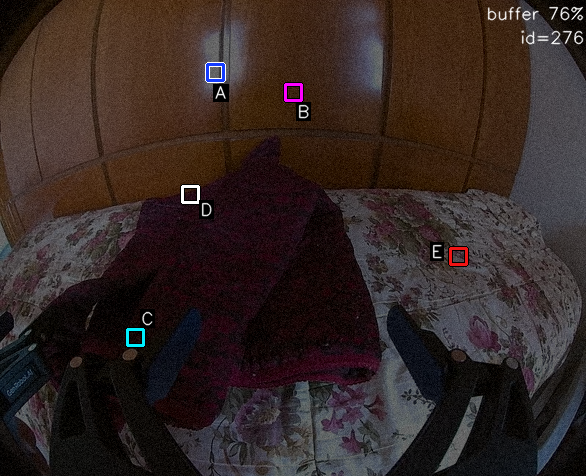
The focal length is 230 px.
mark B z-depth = 41.9 cm
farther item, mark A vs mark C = Mark A
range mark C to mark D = 30.7 cm
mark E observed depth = 34.2 cm
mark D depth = 38.2 cm
